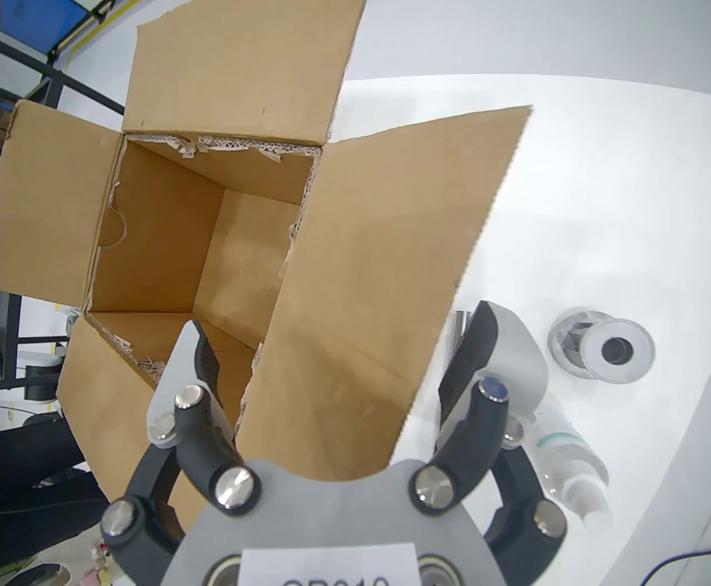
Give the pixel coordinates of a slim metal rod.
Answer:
(459,327)

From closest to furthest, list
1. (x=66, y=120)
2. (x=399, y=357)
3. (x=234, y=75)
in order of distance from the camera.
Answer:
(x=399, y=357)
(x=234, y=75)
(x=66, y=120)

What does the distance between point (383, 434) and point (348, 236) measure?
0.100 metres

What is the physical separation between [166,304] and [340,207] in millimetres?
393

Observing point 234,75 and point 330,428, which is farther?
point 234,75

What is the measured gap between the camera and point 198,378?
8.7 centimetres

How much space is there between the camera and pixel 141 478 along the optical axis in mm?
71

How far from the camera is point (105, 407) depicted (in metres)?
0.269

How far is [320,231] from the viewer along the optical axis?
160 millimetres

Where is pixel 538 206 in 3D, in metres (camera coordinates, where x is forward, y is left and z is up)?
(0.246, -0.182, 0.083)

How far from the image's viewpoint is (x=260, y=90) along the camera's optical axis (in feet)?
0.635

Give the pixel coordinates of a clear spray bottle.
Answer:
(567,459)

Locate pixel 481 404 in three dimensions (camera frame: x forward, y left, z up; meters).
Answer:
(0.071, -0.036, -0.030)

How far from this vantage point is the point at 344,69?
16.3cm

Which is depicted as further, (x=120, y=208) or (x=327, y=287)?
(x=120, y=208)

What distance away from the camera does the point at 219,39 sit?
209 mm

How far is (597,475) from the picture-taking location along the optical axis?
0.142m

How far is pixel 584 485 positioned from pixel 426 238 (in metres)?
0.162

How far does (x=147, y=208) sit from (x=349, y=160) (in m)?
0.357
